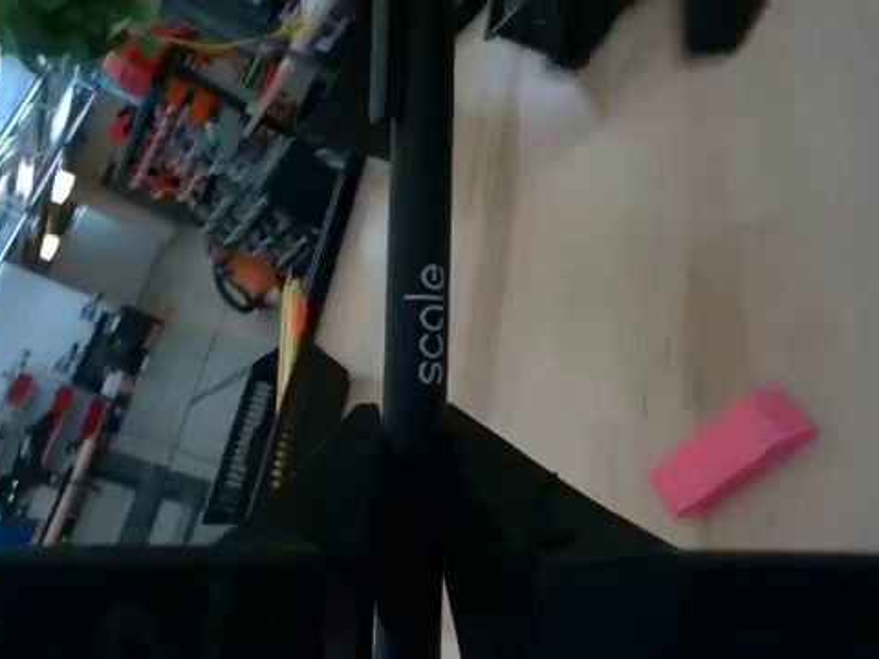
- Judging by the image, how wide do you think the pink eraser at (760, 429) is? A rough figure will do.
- 2 centimeters
